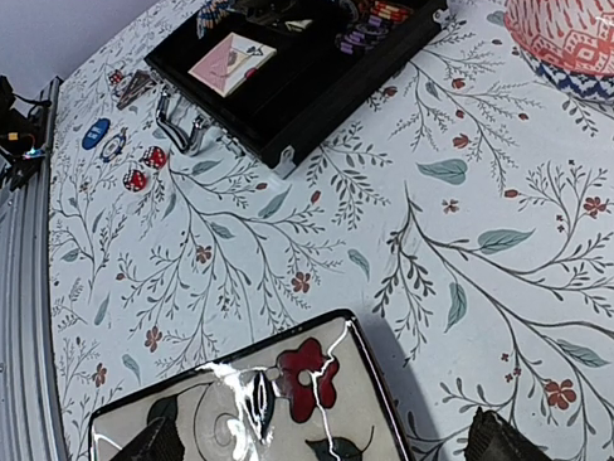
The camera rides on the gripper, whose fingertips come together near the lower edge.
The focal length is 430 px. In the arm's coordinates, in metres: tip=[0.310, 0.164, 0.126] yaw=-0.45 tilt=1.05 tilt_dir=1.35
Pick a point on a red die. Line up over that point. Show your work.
Red die: at (156, 159)
Going straight down, the gripper lands at: (410, 448)
Error right in the picture ≈ -0.220 m
Error up in the picture ≈ 0.262 m
Picture right, in the arm's axes = (cos(yaw), sin(yaw)) = (cos(-0.45), sin(-0.45)) = (0.900, -0.435)
Picture up, in the arm's axes = (-sin(yaw), cos(yaw)) = (0.435, 0.900)
Move = error right * picture right + error up * picture up = -0.220 * (0.900, -0.435) + 0.262 * (0.435, 0.900) = (-0.084, 0.332) m
New position = tip + move = (0.310, 0.164) + (-0.084, 0.332) = (0.226, 0.496) m
Distance to move = sqrt((-0.084)^2 + 0.332^2) = 0.342 m
Lined up before moving (within 0.02 m)? 0.342 >= 0.02, so no
